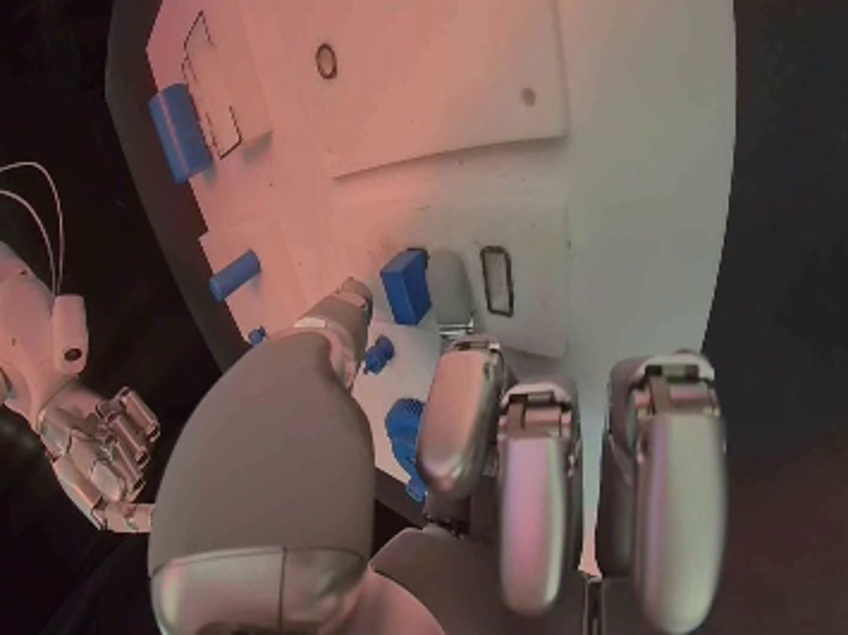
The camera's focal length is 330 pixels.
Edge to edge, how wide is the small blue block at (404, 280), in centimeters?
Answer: Approx. 1.9 centimeters
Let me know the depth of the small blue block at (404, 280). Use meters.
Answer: Approx. 0.132 meters
